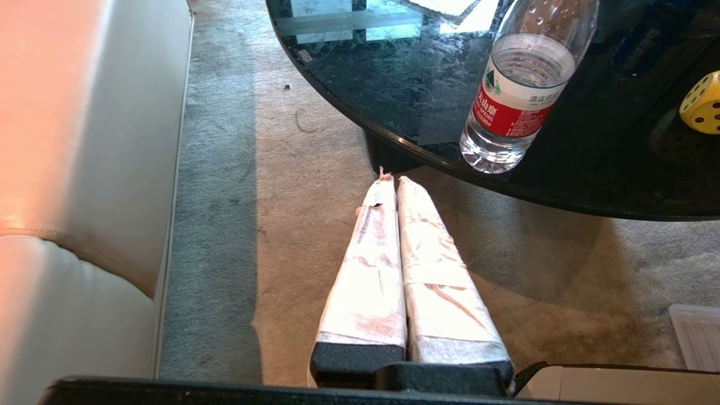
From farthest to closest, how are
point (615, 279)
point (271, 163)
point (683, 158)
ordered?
1. point (271, 163)
2. point (615, 279)
3. point (683, 158)

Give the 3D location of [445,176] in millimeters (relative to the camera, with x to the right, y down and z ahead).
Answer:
(214, -83, 904)

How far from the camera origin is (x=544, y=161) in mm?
392

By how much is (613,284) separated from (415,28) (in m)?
0.671

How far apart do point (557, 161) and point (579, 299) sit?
498mm

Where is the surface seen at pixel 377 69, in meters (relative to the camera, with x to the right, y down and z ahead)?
(0.023, -0.180, 0.464)

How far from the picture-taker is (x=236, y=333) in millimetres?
726

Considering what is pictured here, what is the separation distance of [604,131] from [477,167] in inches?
6.59

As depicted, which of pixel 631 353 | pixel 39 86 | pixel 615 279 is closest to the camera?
pixel 39 86

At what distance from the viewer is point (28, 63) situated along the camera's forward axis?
0.477 meters

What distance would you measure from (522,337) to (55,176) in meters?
0.787

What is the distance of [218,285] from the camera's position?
77.3 centimetres

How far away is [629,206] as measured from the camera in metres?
0.364

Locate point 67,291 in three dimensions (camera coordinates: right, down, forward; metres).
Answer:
(-0.310, 0.086, 0.387)

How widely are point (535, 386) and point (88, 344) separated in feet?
1.741

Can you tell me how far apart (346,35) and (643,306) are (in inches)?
30.92

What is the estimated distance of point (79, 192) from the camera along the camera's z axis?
42.3 cm

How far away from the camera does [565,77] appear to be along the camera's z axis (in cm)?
27.9

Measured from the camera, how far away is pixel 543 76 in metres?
0.275

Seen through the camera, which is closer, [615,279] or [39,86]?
[39,86]

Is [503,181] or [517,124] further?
[503,181]

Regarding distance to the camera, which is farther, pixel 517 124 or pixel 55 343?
pixel 55 343

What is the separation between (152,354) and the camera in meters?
0.550
